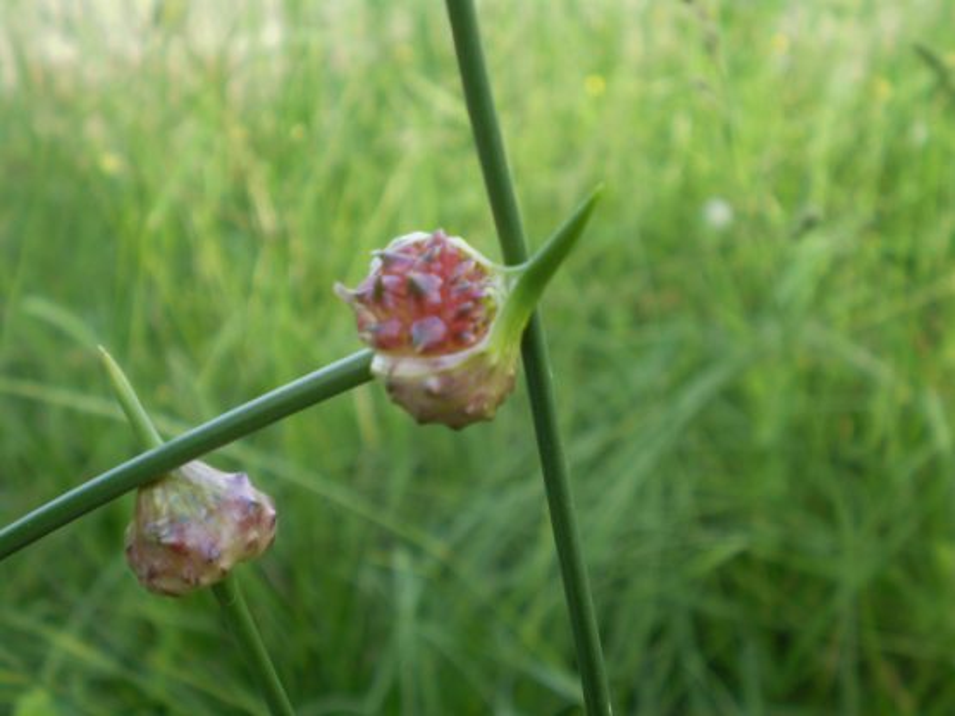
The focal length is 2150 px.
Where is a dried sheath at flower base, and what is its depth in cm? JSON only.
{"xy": [449, 319], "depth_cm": 17.3}
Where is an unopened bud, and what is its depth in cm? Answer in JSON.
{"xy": [197, 529], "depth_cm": 18.5}
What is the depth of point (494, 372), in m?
0.17
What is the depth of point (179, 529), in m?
0.18
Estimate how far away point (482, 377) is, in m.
0.17
